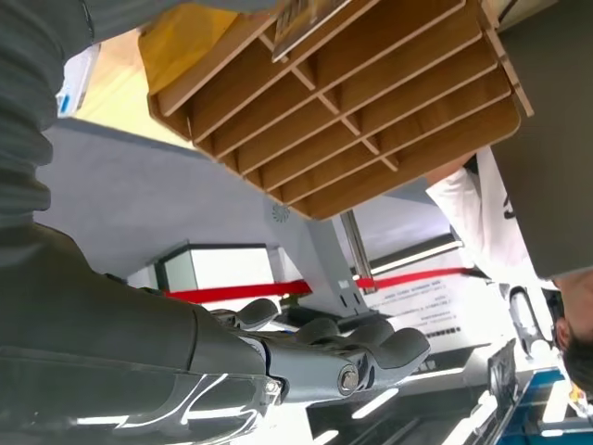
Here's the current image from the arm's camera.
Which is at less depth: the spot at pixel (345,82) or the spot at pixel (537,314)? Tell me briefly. The spot at pixel (345,82).
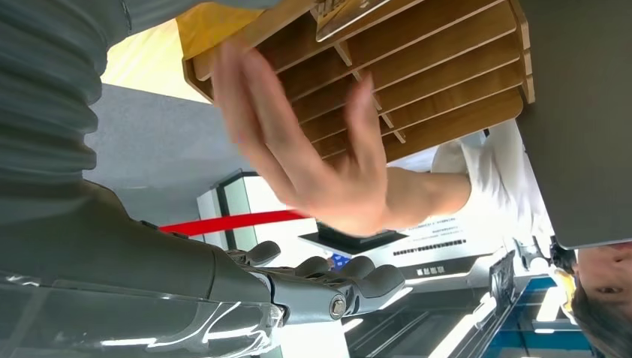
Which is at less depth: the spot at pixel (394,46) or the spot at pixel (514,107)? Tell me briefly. The spot at pixel (394,46).
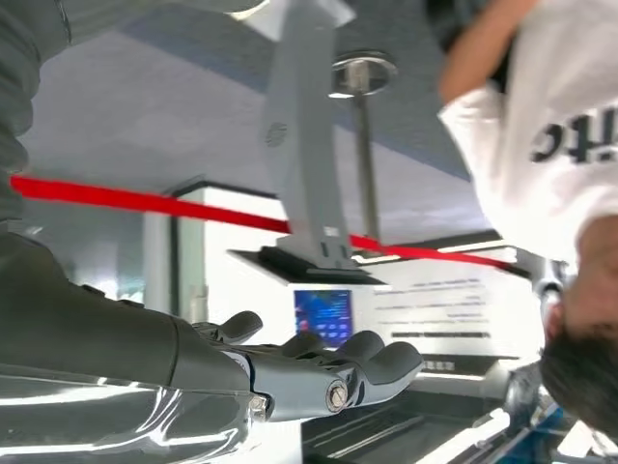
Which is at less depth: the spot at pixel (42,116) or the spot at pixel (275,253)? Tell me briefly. The spot at pixel (275,253).
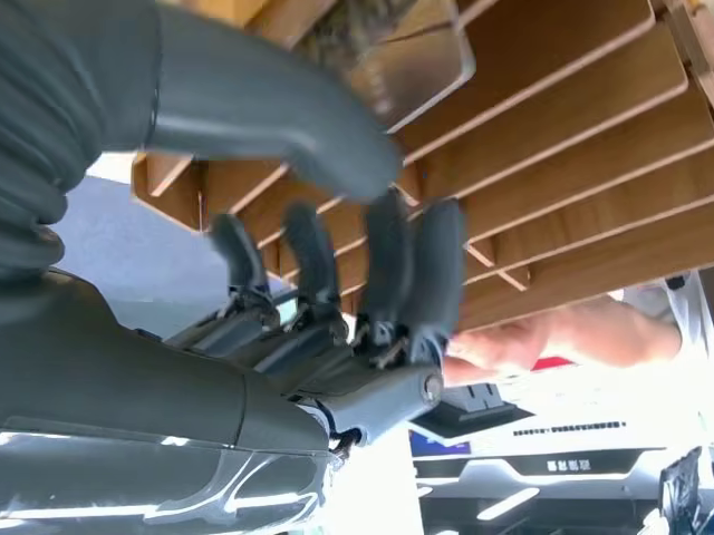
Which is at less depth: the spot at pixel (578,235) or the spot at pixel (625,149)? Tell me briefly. The spot at pixel (625,149).
